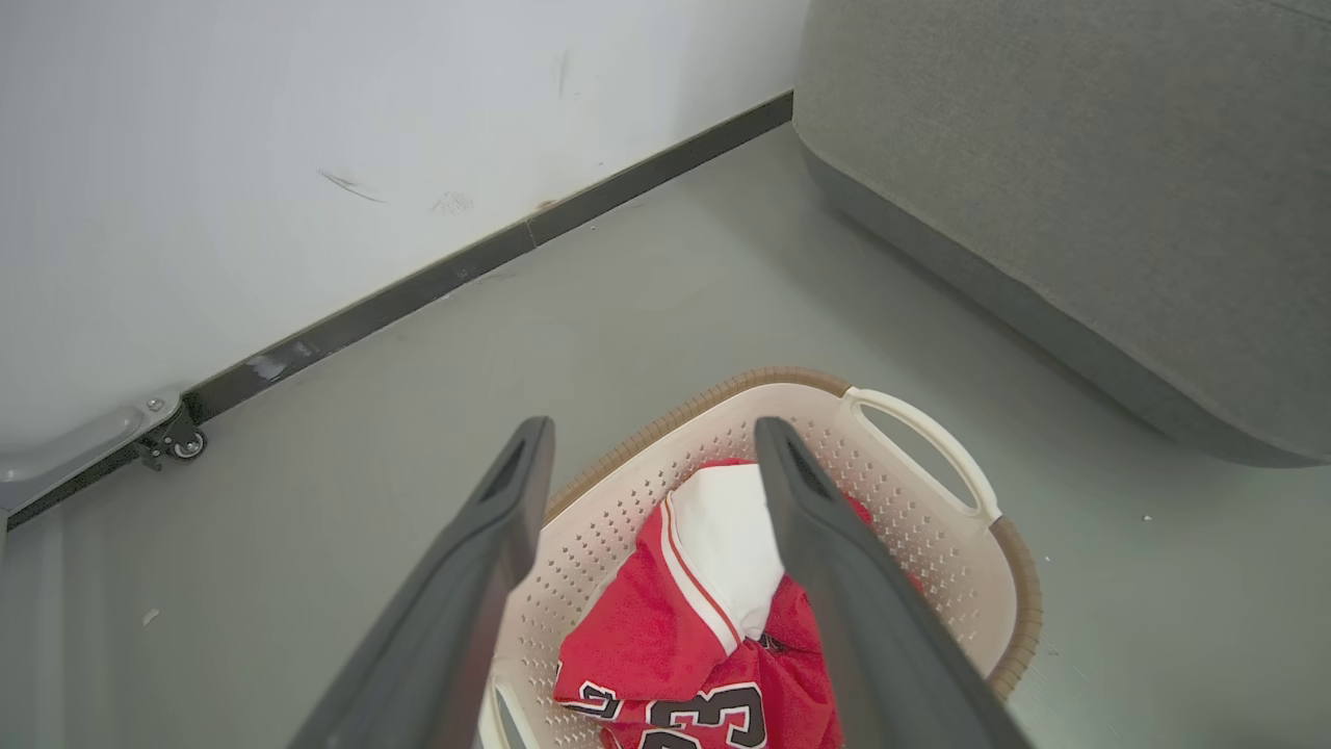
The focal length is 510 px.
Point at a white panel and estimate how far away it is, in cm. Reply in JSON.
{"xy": [728, 542], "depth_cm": 34.9}
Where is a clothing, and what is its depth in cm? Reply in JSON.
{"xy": [666, 624], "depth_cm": 33.3}
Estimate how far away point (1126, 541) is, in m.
0.429
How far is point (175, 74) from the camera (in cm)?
39.9
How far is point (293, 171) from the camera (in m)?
0.498
